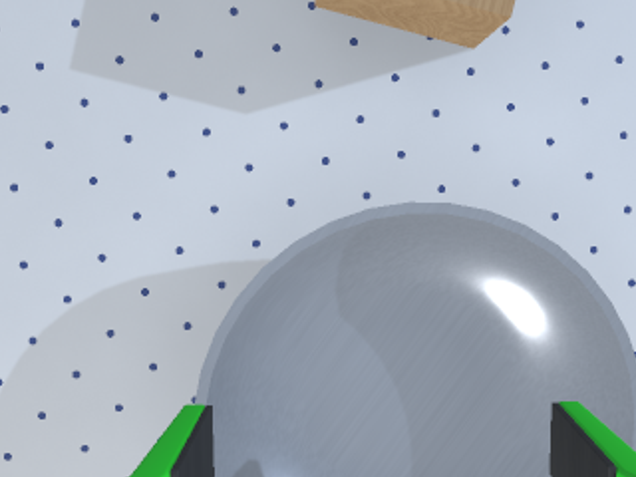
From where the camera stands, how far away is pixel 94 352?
0.580 ft

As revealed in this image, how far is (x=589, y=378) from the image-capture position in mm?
158

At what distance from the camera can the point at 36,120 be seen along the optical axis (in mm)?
169

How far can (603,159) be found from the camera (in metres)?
0.17

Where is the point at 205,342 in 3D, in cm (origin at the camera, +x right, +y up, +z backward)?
(-3.6, -3.3, -17.7)

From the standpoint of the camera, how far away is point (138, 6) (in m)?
0.17

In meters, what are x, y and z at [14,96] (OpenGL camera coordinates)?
(-0.093, 0.044, -0.168)

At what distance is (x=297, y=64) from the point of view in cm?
16.7

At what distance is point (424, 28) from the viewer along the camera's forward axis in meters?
0.16

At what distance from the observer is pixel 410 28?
0.16m
